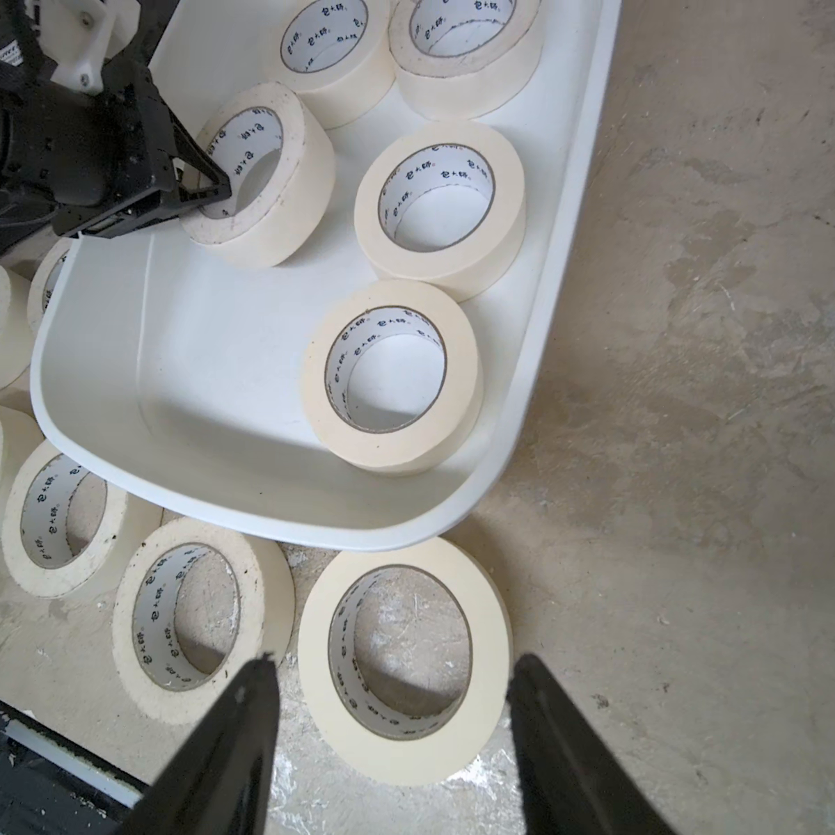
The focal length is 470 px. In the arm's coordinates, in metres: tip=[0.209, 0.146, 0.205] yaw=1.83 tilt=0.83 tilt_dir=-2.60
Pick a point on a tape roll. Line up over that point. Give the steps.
Tape roll: at (401, 749)
Where the gripper would land: (482, 627)
Offset right in the image: about -0.043 m
Offset up in the image: about -0.055 m
Image right, in the arm's axes = (cos(yaw), sin(yaw)) = (cos(1.83), sin(1.83)) = (-0.256, 0.967)
Image up, in the arm's axes = (-sin(yaw), cos(yaw)) = (-0.967, -0.256)
Move = offset right * image right + offset up * image up = -0.043 * (-0.256, 0.967) + (-0.055) * (-0.967, -0.256) = (0.064, -0.028) m
New position = tip + move = (0.209, 0.146) + (0.064, -0.028) = (0.273, 0.118) m
Length of the move = sqrt(0.064^2 + (-0.028)^2) = 0.070 m
Lined up before the move (within 0.02 m)? 0.070 >= 0.02, so no
